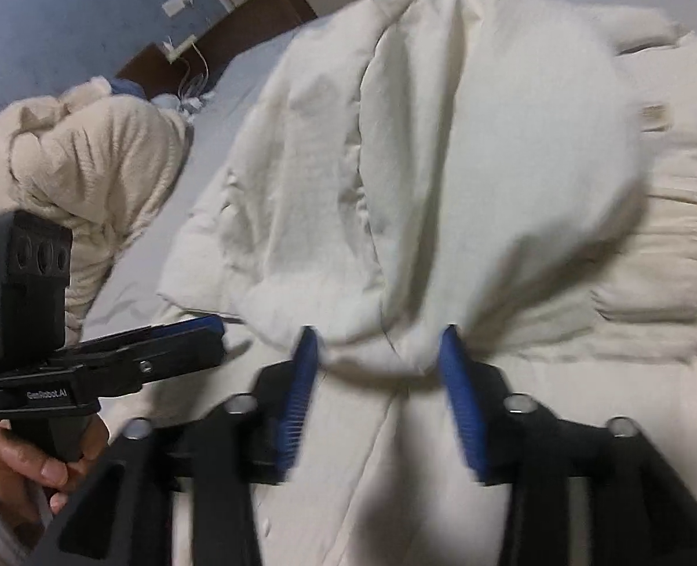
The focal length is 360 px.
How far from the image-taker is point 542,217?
0.371 feet

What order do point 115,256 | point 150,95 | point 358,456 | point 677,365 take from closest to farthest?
point 677,365 < point 358,456 < point 115,256 < point 150,95

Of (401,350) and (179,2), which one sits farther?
(179,2)

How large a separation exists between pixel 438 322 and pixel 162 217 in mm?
685

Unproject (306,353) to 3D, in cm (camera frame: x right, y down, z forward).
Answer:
(-1.3, 2.2, 11.0)

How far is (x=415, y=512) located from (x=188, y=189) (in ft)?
2.199

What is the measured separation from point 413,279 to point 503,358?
0.198 ft

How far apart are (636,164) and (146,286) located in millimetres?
587

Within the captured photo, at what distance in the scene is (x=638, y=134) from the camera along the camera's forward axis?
0.095 metres

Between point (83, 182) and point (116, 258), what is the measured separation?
19.4 cm

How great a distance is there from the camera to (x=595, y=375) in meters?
0.119

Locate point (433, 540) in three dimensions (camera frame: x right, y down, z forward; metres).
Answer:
(0.031, 0.108, 0.116)

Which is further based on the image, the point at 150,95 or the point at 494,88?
the point at 150,95

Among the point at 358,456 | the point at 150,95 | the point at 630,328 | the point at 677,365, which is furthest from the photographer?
the point at 150,95

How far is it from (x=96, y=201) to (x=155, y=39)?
115.2 centimetres

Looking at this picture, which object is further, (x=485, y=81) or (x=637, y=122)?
(x=485, y=81)

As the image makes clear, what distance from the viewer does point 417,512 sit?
0.127m

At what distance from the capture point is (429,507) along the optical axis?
0.413ft

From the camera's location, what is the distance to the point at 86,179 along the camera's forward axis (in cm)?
56.1

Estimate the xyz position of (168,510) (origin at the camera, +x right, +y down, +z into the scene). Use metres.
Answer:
(-0.042, 0.052, 0.061)

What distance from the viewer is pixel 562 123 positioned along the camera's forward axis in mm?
112

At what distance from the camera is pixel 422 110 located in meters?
0.131

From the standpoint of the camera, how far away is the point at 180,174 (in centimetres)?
74.9
